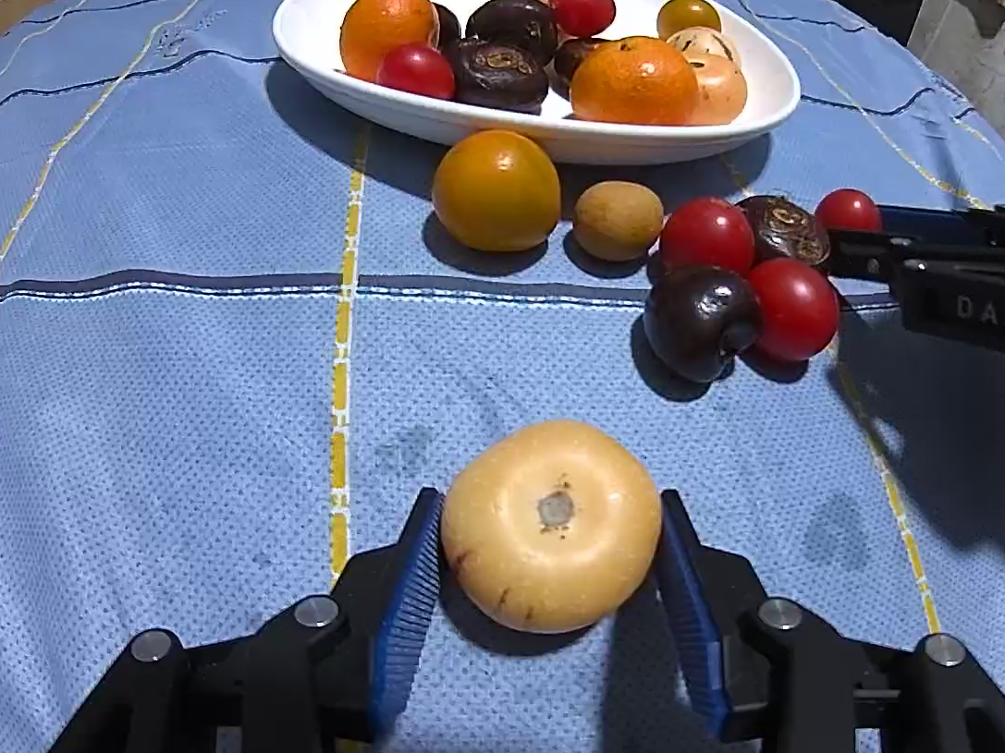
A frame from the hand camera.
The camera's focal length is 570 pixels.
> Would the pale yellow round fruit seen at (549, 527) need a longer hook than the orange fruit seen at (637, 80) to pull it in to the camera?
no
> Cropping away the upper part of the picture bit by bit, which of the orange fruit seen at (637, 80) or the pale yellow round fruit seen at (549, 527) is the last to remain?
the pale yellow round fruit
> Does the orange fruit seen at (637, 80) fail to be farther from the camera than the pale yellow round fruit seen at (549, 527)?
no
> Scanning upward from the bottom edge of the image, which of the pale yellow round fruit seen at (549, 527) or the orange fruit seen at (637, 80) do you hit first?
the pale yellow round fruit
